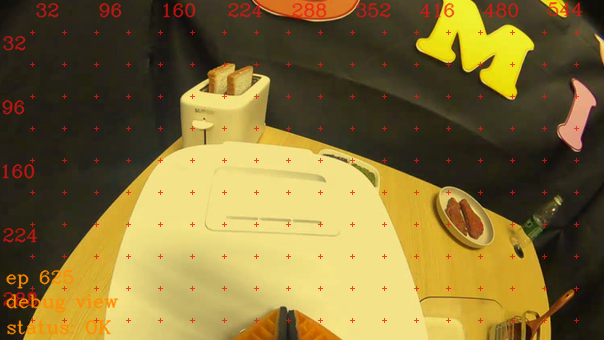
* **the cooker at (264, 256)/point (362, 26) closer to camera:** cooker at (264, 256)
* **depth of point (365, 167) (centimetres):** 59.1
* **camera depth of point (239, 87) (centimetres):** 44.5
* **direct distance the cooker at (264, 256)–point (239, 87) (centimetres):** 38.0
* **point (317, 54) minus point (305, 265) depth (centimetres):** 42.3
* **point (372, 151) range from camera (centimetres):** 72.2
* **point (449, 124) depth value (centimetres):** 63.4
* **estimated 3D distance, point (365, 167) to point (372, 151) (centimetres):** 15.4
